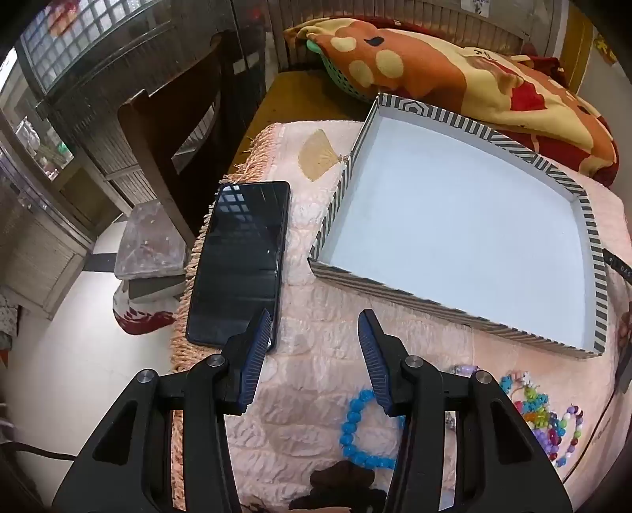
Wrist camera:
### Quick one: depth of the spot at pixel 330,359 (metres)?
0.161m or so.

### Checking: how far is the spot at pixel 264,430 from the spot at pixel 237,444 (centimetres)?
Just about 2.6cm.

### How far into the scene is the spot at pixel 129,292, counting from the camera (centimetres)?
54.4cm from the camera.

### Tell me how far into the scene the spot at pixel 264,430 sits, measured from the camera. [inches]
The camera is 5.4in from the spot at pixel 264,430.

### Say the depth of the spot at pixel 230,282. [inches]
That's 7.3in.

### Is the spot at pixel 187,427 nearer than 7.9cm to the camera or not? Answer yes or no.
Yes

